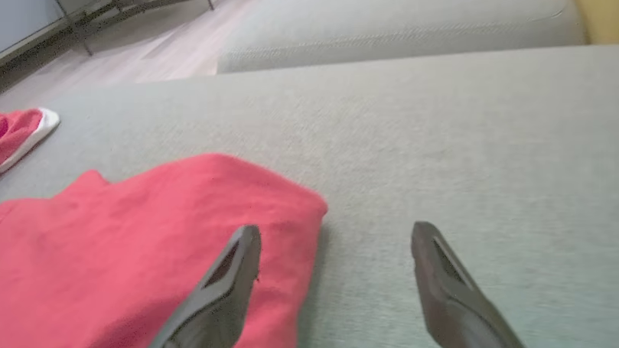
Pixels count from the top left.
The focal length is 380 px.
Q: Please identify which of the spot at pixel (187, 229) and the spot at pixel (359, 271) is nearest the camera.
A: the spot at pixel (187, 229)
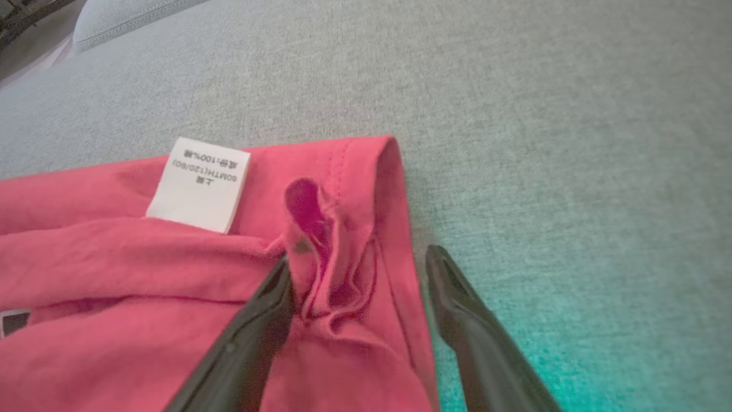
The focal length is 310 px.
Q: Please identify which of the spot at pixel (618, 275) and the spot at pixel (482, 13) is nearest the camera.
A: the spot at pixel (618, 275)
